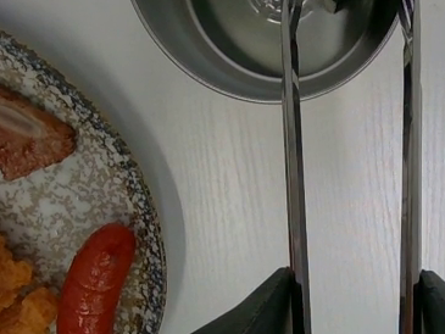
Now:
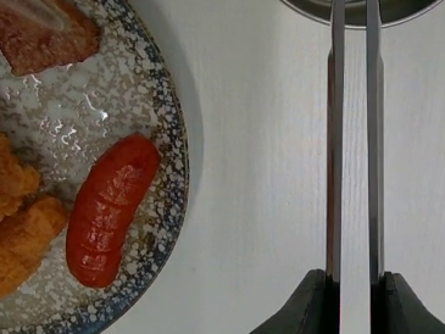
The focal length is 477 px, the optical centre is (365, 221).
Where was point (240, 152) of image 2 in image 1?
[219, 230]
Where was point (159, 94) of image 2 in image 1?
[130, 183]
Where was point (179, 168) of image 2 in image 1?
[155, 251]
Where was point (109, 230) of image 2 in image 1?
[94, 316]
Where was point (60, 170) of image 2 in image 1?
[54, 260]
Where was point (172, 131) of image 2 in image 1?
[145, 216]
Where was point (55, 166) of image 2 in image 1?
[49, 257]
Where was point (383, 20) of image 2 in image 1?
[313, 90]
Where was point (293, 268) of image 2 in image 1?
out of view
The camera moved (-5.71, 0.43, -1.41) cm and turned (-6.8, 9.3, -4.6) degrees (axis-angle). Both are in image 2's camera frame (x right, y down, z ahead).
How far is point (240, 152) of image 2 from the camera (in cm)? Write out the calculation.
Match in image 1: (219, 230)
Lens distortion: small
Without the rotation = (219, 230) rotated by (6.8, -9.3, 4.6) degrees = (130, 156)
Disparity in x = 130 - 240 = -110 px
Pixels from centre = 130 - 365 = -235 px
Depth = (focal length · move right - pixels from centre · move ahead) / disparity = (477 · (-5.71) - (-235) · (-1.41)) / (-110) = (-2723.67 - 331.35) / (-110) = -3055.02 / (-110) = 27.8 cm
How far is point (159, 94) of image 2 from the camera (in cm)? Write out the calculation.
Match in image 1: (130, 183)
Lens distortion: small
Without the rotation = (130, 183) rotated by (6.8, -9.3, 4.6) degrees = (25, 94)
Disparity in x = 25 - 159 = -134 px
Pixels from centre = 25 - 365 = -340 px
Depth = (focal length · move right - pixels from centre · move ahead) / disparity = (477 · (-5.71) - (-340) · (-1.41)) / (-134) = (-2723.67 - 479.4) / (-134) = -3203.07 / (-134) = 23.9 cm
